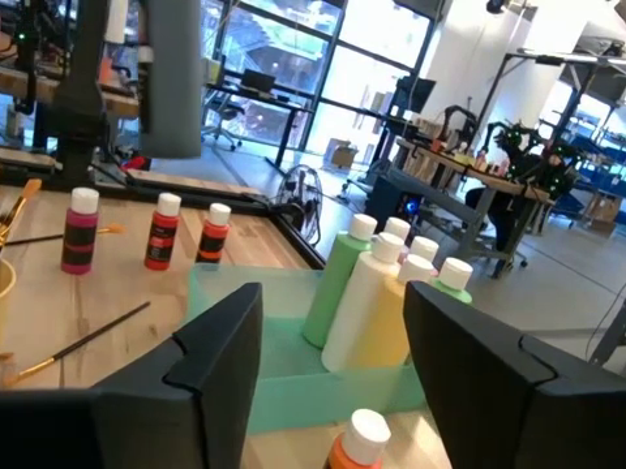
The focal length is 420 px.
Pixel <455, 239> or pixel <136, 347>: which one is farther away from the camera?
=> Pixel <455, 239>.
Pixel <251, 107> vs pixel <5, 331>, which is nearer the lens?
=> Pixel <5, 331>.
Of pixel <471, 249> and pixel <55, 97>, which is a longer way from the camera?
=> Pixel <471, 249>.
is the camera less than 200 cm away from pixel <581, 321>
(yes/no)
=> No.
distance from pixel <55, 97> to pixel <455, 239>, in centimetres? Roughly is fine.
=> 338 cm.
